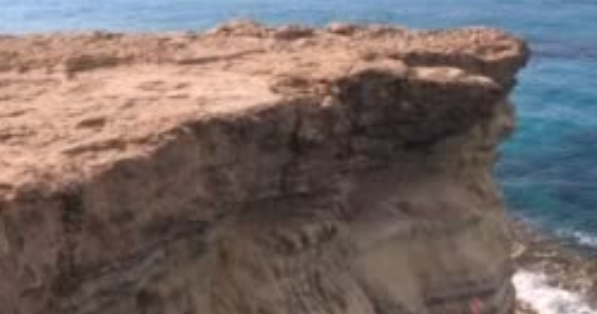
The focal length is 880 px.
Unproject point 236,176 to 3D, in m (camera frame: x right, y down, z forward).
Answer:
(-0.62, 0.19, 8.65)

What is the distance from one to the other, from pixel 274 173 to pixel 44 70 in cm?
305

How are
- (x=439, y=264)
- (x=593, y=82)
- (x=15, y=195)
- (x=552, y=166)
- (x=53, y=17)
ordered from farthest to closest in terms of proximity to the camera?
(x=53, y=17), (x=593, y=82), (x=552, y=166), (x=439, y=264), (x=15, y=195)

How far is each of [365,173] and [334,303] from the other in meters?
1.97

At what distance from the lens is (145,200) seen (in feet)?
24.8

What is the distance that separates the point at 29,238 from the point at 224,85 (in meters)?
3.53

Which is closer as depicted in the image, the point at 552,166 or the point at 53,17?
the point at 552,166

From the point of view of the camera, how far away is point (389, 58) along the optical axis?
11.5 meters

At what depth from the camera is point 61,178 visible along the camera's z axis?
6.83 metres

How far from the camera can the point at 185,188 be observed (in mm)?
8046

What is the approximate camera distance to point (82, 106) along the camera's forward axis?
27.9 feet

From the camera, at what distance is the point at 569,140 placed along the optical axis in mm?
24843

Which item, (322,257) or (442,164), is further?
(442,164)

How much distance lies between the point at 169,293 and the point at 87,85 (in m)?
2.51

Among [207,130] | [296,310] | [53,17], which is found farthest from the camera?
[53,17]

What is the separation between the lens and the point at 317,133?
942 centimetres

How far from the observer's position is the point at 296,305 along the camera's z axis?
9.96 m

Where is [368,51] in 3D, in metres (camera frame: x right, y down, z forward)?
(0.92, -1.42, 11.84)

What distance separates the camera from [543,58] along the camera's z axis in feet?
109

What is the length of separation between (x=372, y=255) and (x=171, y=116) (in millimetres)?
4335

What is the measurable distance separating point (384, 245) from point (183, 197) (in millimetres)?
4304

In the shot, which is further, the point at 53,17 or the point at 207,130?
the point at 53,17

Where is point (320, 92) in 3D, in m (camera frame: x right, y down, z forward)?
(0.23, -0.72, 9.72)
